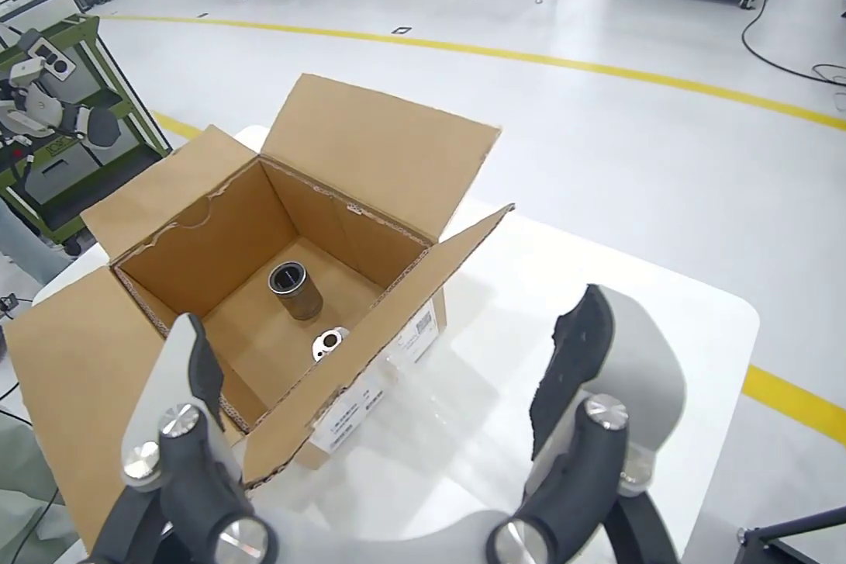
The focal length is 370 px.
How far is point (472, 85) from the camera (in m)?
2.063
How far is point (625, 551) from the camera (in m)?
0.070
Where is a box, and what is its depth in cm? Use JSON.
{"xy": [377, 139], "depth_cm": 39.8}
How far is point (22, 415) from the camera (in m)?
1.267
